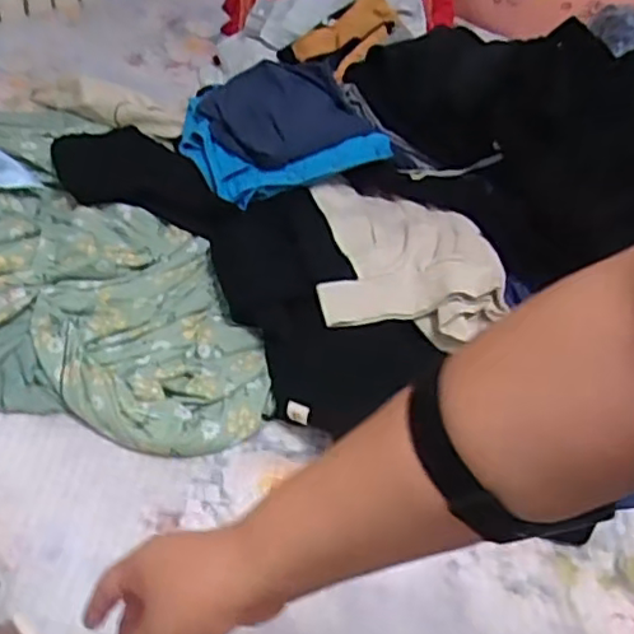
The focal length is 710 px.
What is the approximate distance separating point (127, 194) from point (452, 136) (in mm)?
503

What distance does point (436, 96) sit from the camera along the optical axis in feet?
3.740

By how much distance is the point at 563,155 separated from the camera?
1.062 m

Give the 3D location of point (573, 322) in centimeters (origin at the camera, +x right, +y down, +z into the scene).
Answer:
(11.4, 0.3, 32.9)

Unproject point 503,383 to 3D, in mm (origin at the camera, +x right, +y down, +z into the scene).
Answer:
(85, 31, 335)

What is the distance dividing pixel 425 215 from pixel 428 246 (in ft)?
0.277

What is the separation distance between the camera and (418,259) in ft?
3.319

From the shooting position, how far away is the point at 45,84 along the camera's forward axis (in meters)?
1.421

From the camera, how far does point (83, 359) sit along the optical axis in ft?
2.783

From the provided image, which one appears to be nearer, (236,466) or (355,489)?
(355,489)

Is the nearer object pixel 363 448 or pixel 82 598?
pixel 363 448

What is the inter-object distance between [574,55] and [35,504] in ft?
3.309

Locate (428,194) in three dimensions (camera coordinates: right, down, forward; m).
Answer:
(0.173, -0.194, 1.144)

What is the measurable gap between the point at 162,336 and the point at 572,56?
0.768 meters

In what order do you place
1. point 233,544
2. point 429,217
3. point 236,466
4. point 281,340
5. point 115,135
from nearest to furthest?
point 233,544
point 236,466
point 281,340
point 429,217
point 115,135

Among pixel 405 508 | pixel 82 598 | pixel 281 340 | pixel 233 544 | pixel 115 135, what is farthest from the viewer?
pixel 115 135

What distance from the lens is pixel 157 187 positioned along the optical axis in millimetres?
1052

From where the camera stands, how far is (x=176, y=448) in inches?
31.18

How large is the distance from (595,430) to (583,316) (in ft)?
0.166

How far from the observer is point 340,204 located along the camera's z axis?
1132mm

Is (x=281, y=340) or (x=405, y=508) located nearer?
(x=405, y=508)

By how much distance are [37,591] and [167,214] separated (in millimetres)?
558

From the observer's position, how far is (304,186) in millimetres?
1101
